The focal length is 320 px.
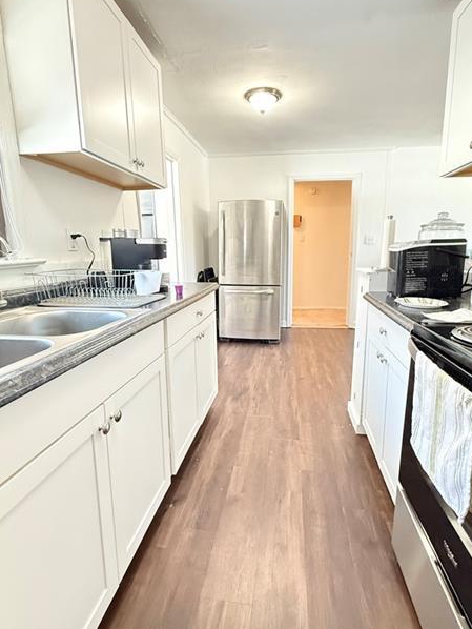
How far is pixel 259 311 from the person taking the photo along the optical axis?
390 centimetres

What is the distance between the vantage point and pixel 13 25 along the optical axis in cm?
127

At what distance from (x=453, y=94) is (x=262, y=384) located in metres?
2.27

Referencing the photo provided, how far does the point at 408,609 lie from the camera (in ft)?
3.45

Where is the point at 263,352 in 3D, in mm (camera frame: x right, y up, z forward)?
(320, -427, 3619)

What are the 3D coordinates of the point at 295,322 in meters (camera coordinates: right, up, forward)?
(0.94, -0.11, 4.90)

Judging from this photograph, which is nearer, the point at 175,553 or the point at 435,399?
the point at 435,399

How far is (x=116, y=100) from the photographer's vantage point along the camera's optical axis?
1.55m

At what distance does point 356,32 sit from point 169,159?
1859 mm

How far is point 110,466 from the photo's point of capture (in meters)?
0.99

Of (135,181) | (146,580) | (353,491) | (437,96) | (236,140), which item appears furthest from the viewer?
(236,140)

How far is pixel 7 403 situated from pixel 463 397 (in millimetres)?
937

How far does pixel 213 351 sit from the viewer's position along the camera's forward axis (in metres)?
2.23

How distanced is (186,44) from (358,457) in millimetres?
2695

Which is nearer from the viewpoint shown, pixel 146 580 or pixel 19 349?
pixel 19 349

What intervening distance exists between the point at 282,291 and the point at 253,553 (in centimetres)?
364

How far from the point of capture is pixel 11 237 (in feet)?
4.60

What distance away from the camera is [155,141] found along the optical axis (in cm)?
201

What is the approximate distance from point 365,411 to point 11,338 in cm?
172

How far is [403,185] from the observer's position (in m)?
4.10

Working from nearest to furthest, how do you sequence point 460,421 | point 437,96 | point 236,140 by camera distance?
1. point 460,421
2. point 437,96
3. point 236,140

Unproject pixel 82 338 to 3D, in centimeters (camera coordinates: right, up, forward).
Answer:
(-42, -6, 90)

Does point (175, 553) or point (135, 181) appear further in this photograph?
point (135, 181)
